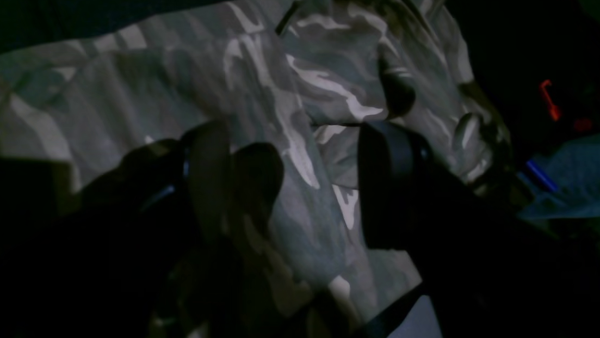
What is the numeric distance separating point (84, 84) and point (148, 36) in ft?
0.14

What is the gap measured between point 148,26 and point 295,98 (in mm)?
88

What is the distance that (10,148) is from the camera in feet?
0.38

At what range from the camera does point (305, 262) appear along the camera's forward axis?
15.9cm

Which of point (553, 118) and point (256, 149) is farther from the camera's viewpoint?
point (553, 118)

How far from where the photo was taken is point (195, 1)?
0.17 meters

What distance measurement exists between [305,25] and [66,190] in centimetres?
15.4

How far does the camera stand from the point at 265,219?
0.503 feet

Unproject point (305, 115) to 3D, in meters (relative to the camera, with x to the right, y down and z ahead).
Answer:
(0.003, -0.031, 0.171)

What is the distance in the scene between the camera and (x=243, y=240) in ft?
0.49

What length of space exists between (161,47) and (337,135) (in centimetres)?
11.0

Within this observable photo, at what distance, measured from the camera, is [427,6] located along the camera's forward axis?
260mm

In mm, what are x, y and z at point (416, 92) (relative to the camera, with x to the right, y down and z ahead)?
(84, -55, 210)

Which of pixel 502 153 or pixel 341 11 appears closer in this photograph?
pixel 341 11

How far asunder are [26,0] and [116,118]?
0.07m

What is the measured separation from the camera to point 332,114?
18.2 centimetres

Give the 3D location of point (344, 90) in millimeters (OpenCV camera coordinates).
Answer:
(28, -50, 185)

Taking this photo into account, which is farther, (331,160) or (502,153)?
(502,153)

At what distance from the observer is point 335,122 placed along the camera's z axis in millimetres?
187

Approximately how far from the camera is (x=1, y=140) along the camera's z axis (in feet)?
0.39

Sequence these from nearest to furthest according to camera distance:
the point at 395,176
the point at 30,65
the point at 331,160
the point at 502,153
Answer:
the point at 395,176 < the point at 30,65 < the point at 331,160 < the point at 502,153

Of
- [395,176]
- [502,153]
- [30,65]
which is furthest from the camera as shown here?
[502,153]

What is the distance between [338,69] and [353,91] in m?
0.02
